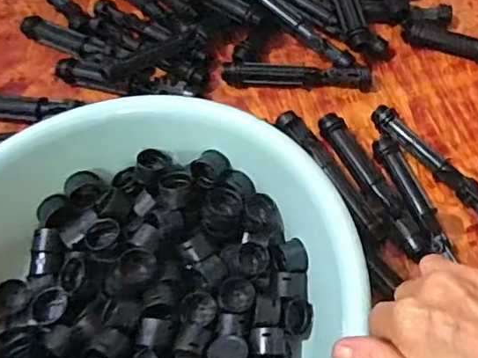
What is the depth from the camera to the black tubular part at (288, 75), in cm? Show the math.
Edges: (221, 74), (373, 79)
Actual size across the line of sight ≈ 14.8 cm
Size in pixels = √((373 - 221)² + (79 - 74)²) = 152 px
Focal length ≈ 550 px
Depth = focal length × actual size / size in pixels = 550 × 14.8 / 152 = 53.6 cm
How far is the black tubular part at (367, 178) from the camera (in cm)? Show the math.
Edges: (324, 115), (421, 258)
Actual size across the line of sight ≈ 14.9 cm
Size in pixels = √((421 - 324)² + (258 - 115)²) = 173 px
Depth = focal length × actual size / size in pixels = 550 × 14.9 / 173 = 47.4 cm
